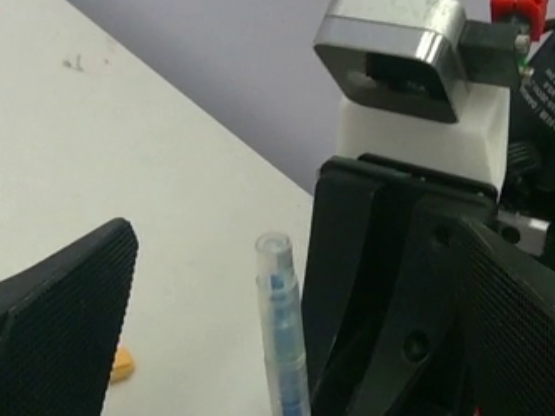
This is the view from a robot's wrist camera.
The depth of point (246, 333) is 62cm.
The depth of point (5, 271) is 54cm.
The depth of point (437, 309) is 19cm.
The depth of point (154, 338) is 57cm.
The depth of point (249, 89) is 84cm.
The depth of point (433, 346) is 19cm.
